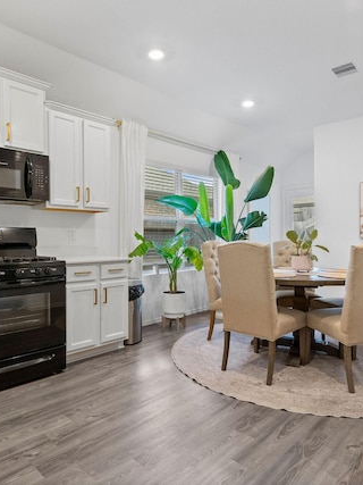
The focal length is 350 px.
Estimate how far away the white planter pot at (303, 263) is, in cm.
346.9
